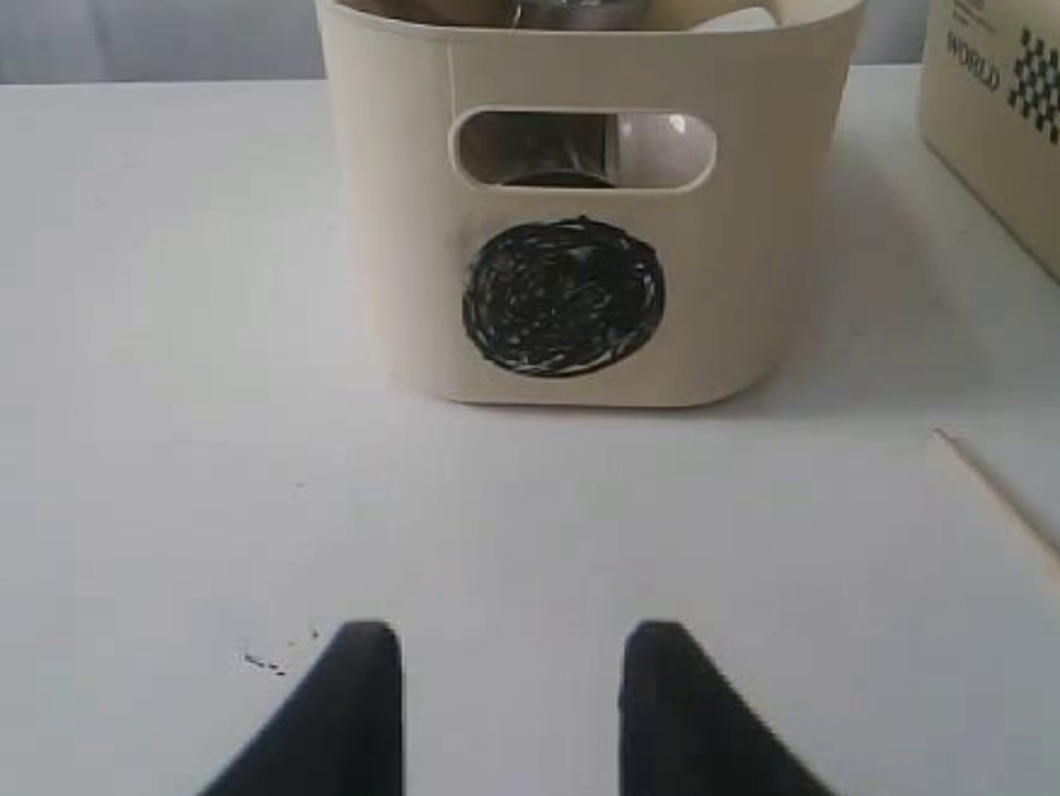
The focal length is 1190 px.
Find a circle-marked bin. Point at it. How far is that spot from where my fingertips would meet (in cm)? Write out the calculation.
Where the fingertips would meet: at (514, 706), depth ≈ 12.0 cm
Circle-marked bin: at (642, 296), depth ≈ 39.0 cm
Ahead = object depth - fingertip depth = 39.0 - 12.0 = 27.0 cm
Right of the fingertips ≈ 4.6 cm
Down from the fingertips ≈ -6.2 cm
Total distance = √(ahead² + right² + down²) = √(27.0² + 4.6² + (-6.2)²) = 28.1 cm
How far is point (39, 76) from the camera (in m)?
0.73
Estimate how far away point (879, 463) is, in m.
0.41
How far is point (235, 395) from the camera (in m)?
0.44
